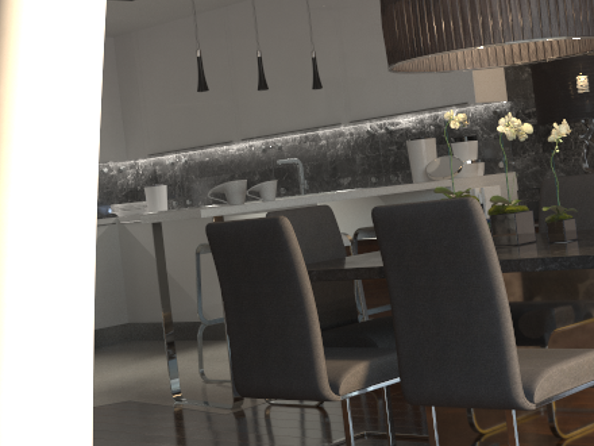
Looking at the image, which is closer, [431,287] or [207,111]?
[431,287]

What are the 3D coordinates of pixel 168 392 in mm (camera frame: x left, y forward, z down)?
(713, 6793, 943)

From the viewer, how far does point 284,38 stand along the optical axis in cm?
865

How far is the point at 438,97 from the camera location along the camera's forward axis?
7.69m

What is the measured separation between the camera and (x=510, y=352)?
3037mm

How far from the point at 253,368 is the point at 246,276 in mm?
291

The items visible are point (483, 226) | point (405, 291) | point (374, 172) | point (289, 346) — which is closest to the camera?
point (483, 226)

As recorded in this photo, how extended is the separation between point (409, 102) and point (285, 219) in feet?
14.8

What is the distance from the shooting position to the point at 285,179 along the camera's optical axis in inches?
364

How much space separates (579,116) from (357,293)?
1.63 m

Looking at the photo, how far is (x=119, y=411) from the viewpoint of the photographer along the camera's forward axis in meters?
6.37

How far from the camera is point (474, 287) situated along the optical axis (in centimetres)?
307

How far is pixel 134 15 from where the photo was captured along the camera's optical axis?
29.7 feet

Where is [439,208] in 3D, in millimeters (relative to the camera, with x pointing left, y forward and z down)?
(-371, 3071, -37)

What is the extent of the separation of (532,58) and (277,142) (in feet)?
16.6

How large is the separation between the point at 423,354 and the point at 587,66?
12.7ft

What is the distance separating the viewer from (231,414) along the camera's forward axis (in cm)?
586

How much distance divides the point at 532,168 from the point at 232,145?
2.84m

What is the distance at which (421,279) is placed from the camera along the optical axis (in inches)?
125

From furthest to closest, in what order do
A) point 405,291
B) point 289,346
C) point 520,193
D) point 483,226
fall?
point 520,193 → point 289,346 → point 405,291 → point 483,226

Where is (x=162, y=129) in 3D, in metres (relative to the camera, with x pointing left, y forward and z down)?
(1.08, 9.74, -0.76)

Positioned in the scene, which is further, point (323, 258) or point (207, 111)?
point (207, 111)

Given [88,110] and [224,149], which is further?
[224,149]
